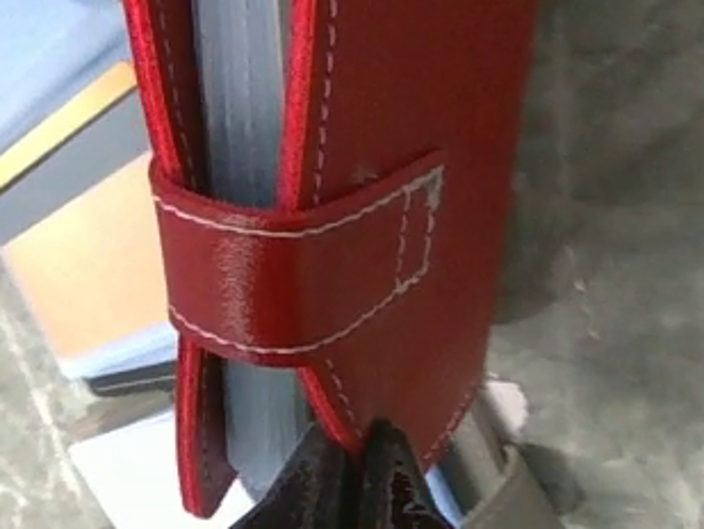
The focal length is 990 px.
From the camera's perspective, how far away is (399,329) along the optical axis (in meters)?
0.142

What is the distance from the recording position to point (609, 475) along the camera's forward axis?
19.9 cm

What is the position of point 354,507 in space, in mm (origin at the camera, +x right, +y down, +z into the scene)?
(0, 27, 108)

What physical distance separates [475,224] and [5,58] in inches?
4.79

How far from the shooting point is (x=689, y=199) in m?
0.162

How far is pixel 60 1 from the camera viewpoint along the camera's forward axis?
205 mm

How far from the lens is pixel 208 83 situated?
12.2 centimetres

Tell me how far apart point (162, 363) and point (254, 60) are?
0.152 metres

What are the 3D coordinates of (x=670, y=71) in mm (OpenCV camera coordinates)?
(50, -30, 154)

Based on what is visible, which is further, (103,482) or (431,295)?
(103,482)

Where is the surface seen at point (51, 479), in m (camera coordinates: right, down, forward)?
(-0.110, 0.080, 0.363)

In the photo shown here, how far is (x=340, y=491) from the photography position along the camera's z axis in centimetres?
11.1

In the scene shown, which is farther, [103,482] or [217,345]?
[103,482]

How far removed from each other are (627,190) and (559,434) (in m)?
0.059

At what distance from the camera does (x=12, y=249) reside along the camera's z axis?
270 millimetres

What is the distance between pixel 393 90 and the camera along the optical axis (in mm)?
120

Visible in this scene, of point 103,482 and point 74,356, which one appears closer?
point 74,356

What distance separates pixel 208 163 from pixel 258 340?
24 millimetres

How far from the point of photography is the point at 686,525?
19.2 cm

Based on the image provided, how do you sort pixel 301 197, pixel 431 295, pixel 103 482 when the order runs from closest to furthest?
pixel 301 197
pixel 431 295
pixel 103 482

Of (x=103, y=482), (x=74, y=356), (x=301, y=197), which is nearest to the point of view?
(x=301, y=197)

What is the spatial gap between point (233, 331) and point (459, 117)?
44 millimetres

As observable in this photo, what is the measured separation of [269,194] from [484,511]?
9.5cm
